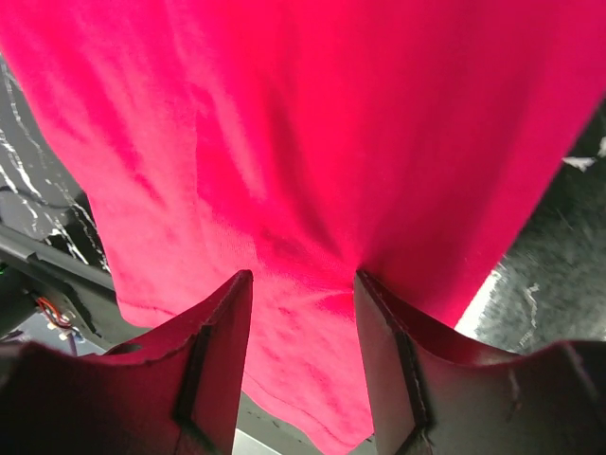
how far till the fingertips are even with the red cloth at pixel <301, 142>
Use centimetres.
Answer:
2.3 centimetres along the approach axis.
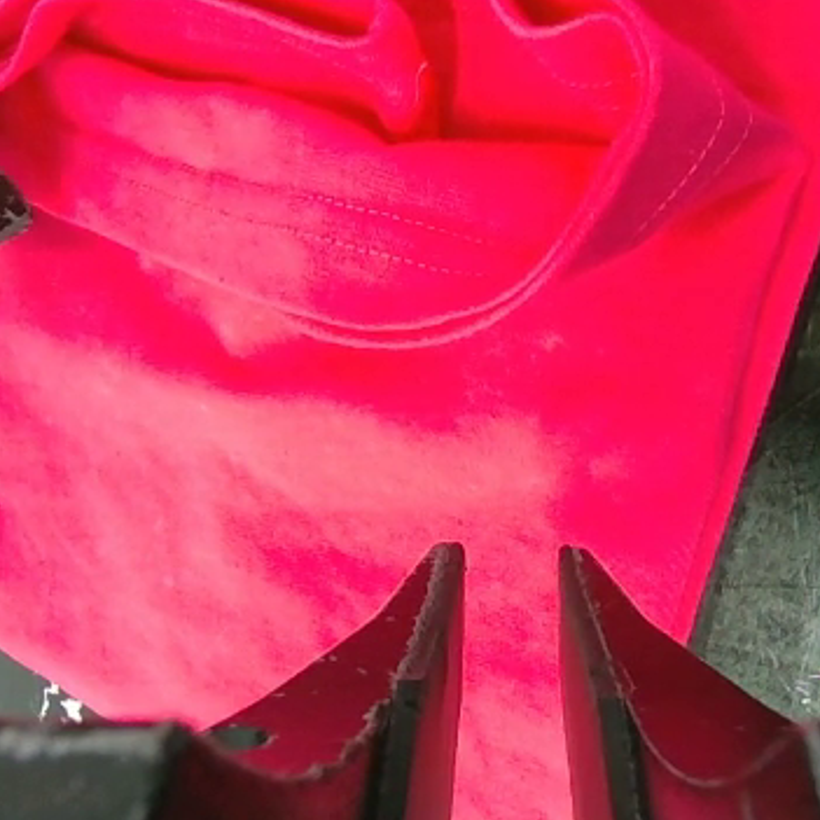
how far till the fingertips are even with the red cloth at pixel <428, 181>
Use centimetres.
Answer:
5.6 centimetres along the approach axis.
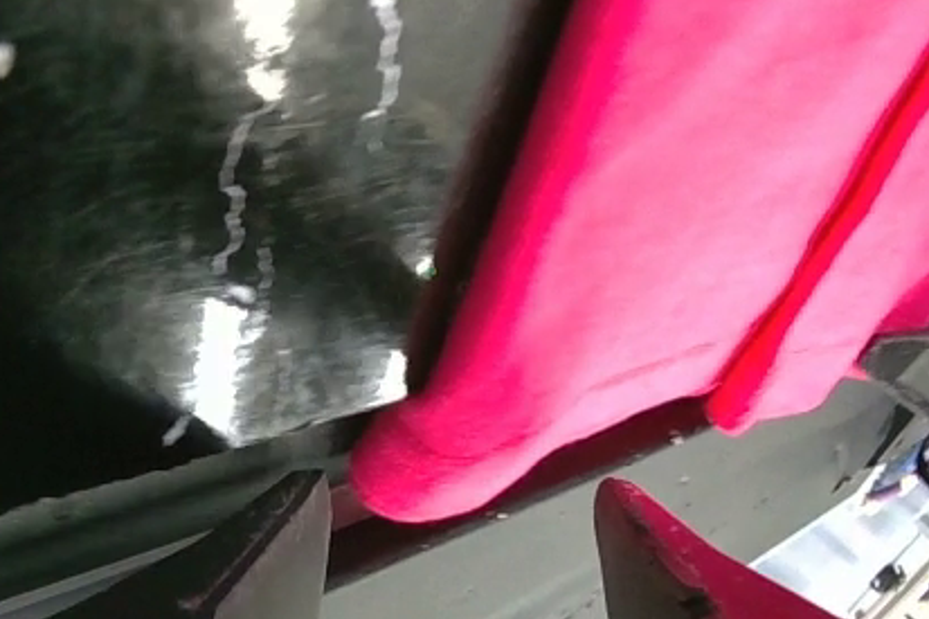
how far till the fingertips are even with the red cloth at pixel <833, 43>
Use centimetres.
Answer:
4.5 centimetres along the approach axis.
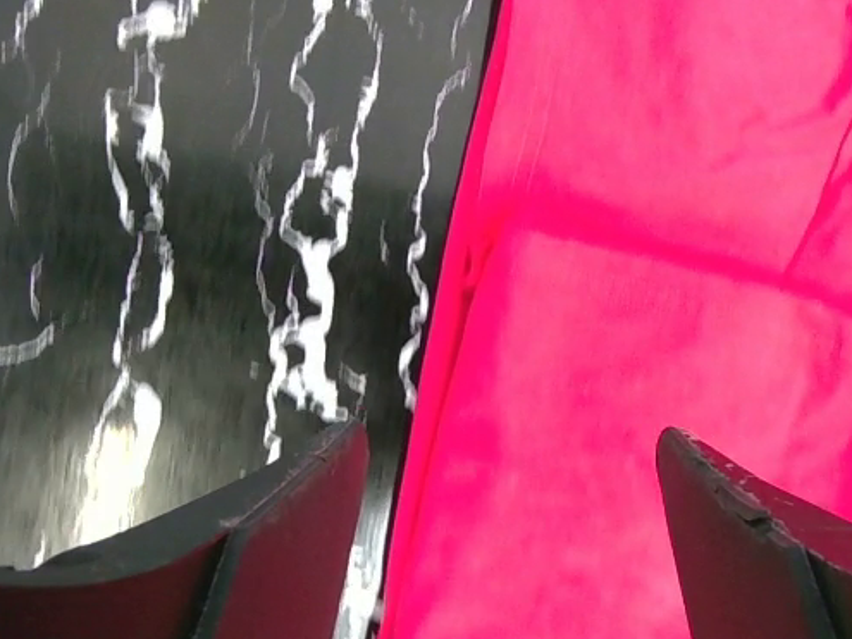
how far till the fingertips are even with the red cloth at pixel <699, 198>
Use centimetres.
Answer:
15.2 centimetres along the approach axis.
